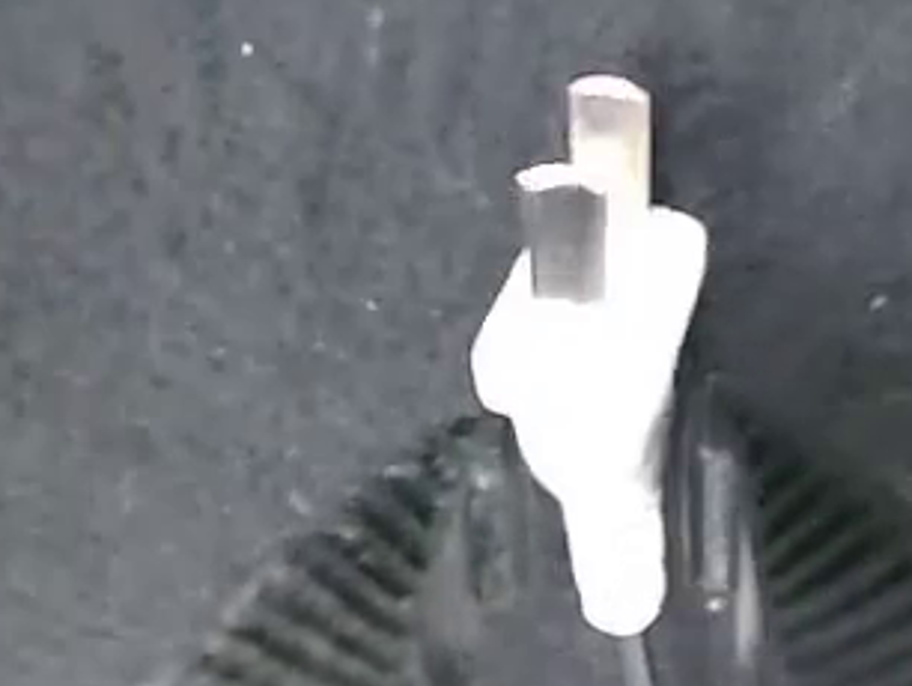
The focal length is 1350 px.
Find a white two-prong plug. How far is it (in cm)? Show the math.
Position in the image: (591, 347)
Edge pixels: (475, 339), (677, 363)
Apparent size = sqrt((677 - 475)**2 + (363 - 339)**2) = 203 px
Real size ~ 1.7 cm
Distance from the camera = focal length * real size / apparent size = 1350 * 1.7 / 203 = 11.3 cm
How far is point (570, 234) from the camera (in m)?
0.104
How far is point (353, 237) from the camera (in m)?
0.115
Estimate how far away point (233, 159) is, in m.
0.113
